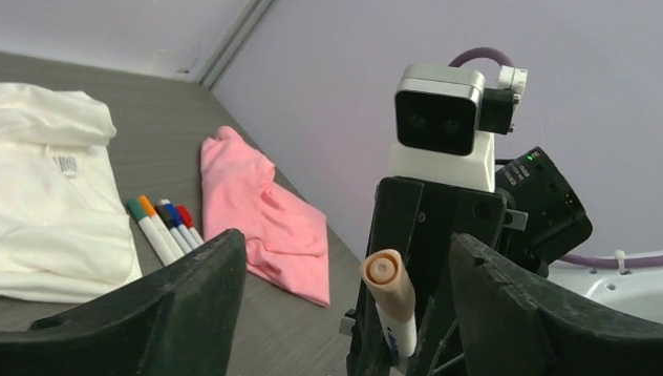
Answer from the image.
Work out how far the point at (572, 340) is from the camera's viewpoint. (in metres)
About 0.066 m from the camera.
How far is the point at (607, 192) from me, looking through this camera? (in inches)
The point at (607, 192) sits about 25.4 in away.
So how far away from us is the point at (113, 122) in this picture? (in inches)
I'd estimate 24.1 in.
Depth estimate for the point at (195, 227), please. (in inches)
Maybe 22.1 in.
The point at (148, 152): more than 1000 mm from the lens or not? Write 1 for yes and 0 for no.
0
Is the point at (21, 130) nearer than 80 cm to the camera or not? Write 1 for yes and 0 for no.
1
